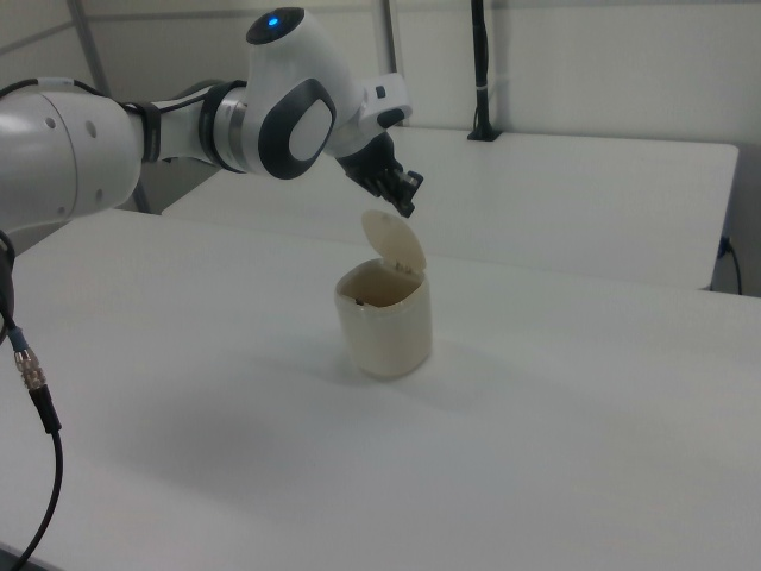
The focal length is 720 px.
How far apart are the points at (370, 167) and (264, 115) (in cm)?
19.5
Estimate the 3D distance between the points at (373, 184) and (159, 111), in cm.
31.3
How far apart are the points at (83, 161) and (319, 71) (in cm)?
29.7
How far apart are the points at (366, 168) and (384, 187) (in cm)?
5.6
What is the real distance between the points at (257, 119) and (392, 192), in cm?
27.3
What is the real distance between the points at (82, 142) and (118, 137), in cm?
3.4
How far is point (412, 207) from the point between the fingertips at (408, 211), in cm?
1.7
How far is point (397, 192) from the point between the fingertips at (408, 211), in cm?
4.9
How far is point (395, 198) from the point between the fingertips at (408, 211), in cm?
5.7
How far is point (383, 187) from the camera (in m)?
0.974
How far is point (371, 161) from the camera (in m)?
0.911
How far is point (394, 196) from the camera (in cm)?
99.1
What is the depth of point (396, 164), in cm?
94.2
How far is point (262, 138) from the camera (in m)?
0.759
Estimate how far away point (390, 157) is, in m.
0.929
